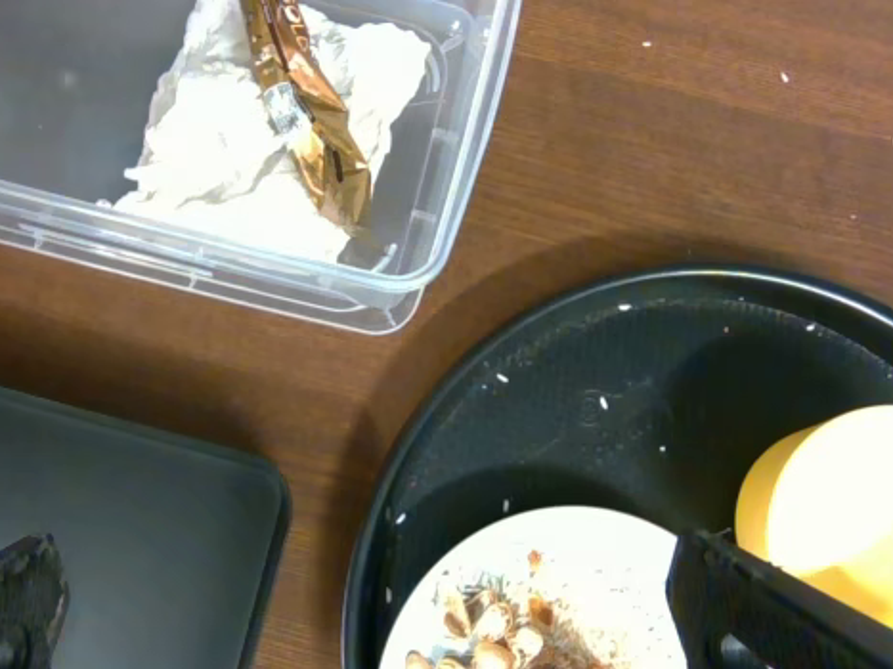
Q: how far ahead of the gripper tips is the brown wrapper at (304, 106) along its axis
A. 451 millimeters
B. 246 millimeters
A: B. 246 millimeters
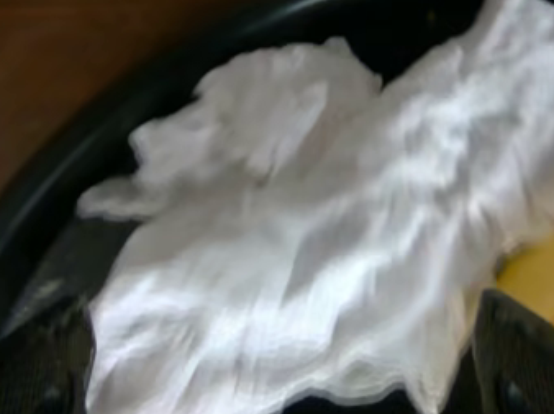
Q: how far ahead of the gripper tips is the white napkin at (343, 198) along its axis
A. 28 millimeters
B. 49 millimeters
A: A. 28 millimeters
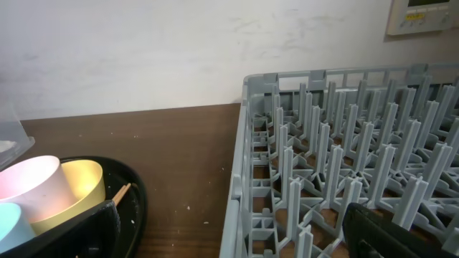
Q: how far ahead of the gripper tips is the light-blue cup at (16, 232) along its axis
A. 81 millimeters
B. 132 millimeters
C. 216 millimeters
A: A. 81 millimeters
